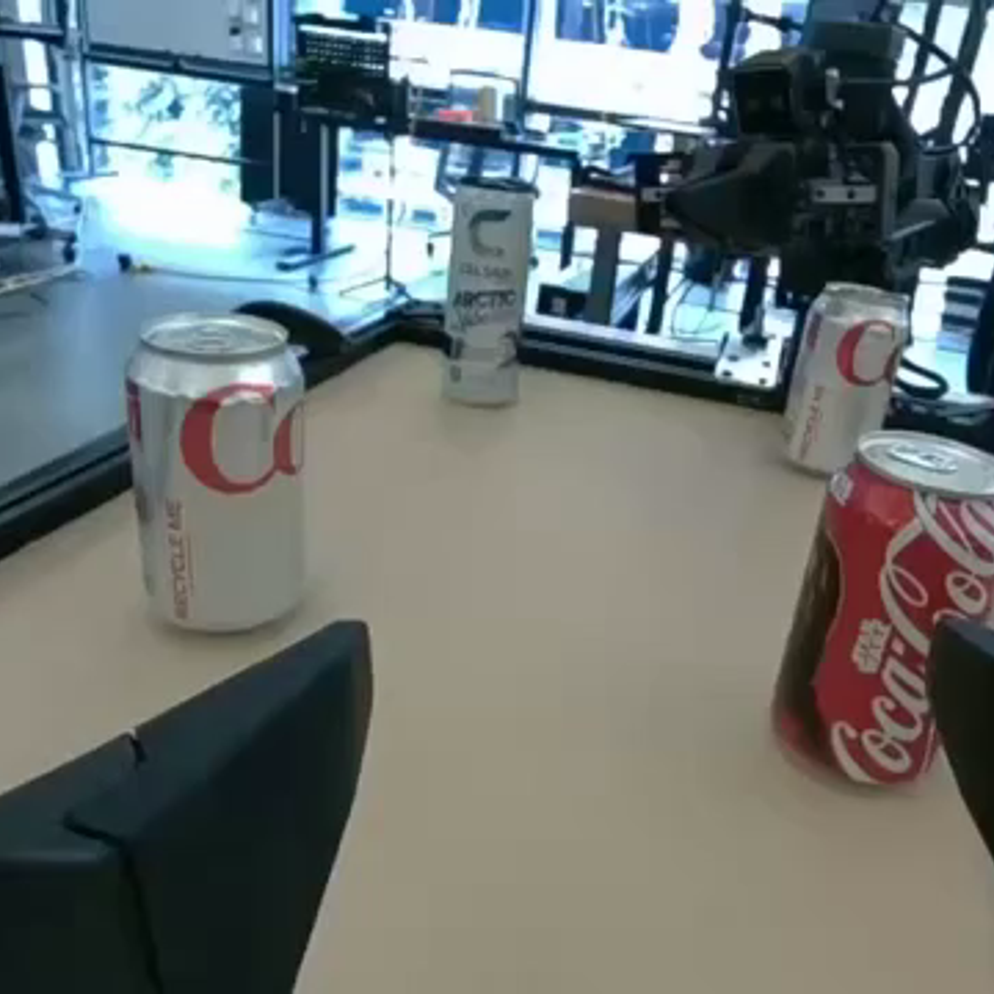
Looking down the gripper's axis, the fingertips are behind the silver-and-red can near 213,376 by 23.1 cm.
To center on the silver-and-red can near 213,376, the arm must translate left.
